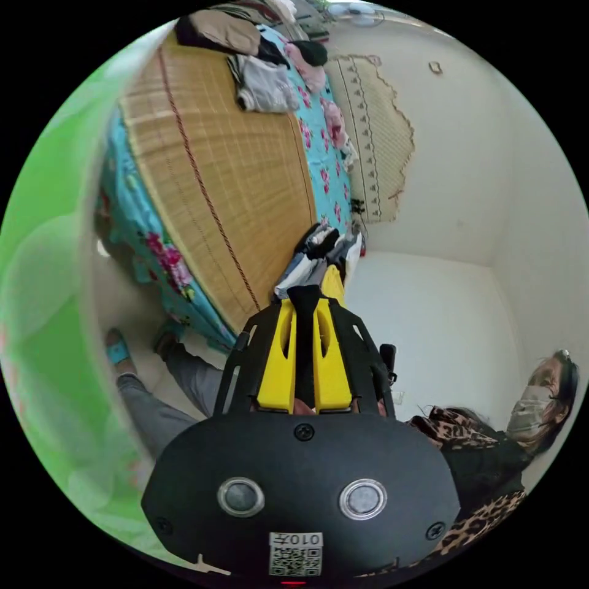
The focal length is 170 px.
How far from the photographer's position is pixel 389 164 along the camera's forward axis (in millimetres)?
1538

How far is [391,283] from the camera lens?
215.6 centimetres

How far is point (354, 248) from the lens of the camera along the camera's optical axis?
819mm

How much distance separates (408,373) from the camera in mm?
1375

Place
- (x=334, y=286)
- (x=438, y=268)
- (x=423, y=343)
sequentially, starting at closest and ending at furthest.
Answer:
(x=334, y=286) < (x=423, y=343) < (x=438, y=268)

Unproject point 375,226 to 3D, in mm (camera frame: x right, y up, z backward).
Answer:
(1207, 1136, -2335)

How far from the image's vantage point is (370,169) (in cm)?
166.0

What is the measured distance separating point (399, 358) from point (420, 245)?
1.915 meters

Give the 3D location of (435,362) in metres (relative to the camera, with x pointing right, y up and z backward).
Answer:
(1.402, -0.624, -1.324)

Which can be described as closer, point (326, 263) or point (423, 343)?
point (326, 263)

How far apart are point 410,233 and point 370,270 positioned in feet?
2.952

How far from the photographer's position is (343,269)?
800 millimetres

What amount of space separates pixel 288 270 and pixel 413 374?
154.8 centimetres

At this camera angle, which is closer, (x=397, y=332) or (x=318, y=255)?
(x=318, y=255)

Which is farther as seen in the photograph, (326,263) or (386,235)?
(386,235)

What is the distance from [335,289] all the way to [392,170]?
80.42 inches

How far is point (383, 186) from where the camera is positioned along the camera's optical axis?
5.868 ft

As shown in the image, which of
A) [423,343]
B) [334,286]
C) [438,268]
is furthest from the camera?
[438,268]

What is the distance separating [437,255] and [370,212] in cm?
139.8

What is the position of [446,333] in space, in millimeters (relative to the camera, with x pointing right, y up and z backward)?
(1679, -366, -1461)

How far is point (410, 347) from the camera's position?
1.528m

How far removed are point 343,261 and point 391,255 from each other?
89.45 inches

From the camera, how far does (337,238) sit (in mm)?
955
